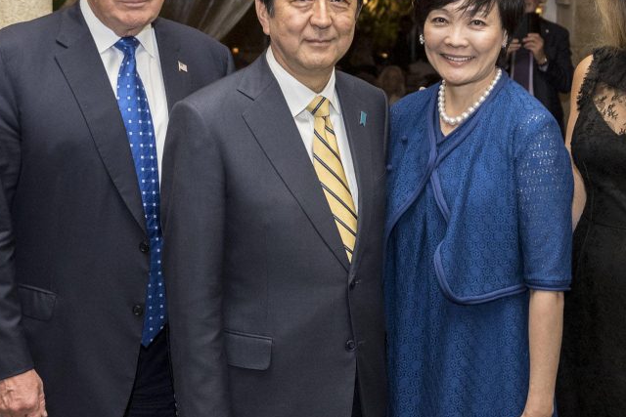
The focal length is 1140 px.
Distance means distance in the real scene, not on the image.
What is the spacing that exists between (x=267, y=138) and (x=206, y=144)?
0.13 m

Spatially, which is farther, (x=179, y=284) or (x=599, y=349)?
(x=599, y=349)

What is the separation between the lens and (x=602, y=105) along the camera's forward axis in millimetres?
2569

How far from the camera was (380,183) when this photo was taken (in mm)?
2373

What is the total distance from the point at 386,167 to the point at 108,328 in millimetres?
695

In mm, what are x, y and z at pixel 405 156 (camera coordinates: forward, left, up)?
(2454, -199, 112)

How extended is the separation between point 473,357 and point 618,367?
1.30 ft

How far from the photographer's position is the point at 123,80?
8.24 feet

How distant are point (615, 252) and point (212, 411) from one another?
3.14ft

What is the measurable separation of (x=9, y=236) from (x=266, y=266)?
23.1 inches

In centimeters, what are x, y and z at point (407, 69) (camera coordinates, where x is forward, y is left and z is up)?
(746, -62, 91)

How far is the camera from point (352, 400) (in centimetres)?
237

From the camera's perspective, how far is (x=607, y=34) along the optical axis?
266 centimetres

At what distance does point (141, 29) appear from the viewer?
102 inches

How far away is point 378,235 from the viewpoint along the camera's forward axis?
2353 millimetres

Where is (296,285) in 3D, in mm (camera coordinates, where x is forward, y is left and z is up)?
(2247, 31, -151)

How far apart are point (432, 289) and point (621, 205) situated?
0.48 meters

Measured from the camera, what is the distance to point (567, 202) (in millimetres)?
2292

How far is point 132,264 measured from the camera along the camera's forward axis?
2.45 m

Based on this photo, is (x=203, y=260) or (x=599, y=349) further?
(x=599, y=349)
